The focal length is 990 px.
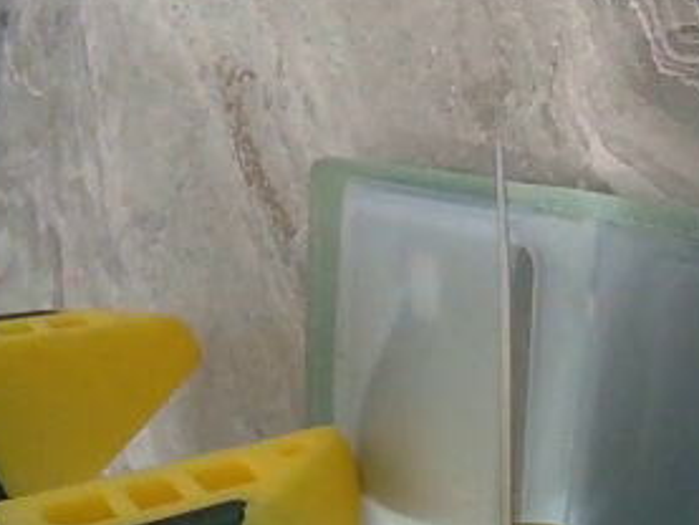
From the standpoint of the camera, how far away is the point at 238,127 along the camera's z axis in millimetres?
268

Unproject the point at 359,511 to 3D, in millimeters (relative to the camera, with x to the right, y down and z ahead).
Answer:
(2, 45, 184)

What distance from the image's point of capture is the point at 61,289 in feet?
1.377

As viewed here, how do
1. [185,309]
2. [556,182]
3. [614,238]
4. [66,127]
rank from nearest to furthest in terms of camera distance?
[614,238] < [556,182] < [185,309] < [66,127]

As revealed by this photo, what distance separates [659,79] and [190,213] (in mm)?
186

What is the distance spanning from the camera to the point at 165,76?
32.3cm

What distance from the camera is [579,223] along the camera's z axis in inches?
5.54

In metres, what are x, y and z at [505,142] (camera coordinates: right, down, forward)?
(0.027, -0.021, 0.167)

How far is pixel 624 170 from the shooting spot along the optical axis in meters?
0.141

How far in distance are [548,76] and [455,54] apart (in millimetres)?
28

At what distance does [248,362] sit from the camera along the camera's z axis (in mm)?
257

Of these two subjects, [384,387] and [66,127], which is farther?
[66,127]

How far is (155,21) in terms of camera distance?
0.333m

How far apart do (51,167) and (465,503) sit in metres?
0.336

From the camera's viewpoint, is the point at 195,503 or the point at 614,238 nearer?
the point at 614,238

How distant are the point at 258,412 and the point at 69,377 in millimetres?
48

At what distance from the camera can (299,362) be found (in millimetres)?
233

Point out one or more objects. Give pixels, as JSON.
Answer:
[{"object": "thin credit card", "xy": [505, 362]}]
